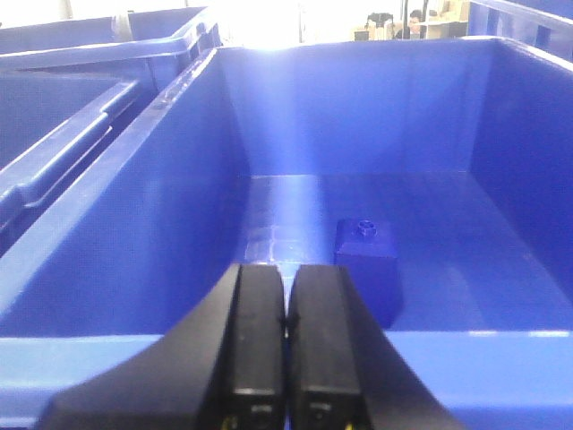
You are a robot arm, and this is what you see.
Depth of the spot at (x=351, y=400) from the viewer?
67 mm
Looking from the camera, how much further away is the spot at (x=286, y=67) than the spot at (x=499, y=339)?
421 mm
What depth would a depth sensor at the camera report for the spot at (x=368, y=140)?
564 mm
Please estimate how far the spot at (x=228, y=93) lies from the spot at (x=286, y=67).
78 mm
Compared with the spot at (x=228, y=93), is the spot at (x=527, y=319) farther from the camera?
nope
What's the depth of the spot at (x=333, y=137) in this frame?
565 mm
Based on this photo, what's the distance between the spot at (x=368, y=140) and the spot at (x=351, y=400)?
518 mm
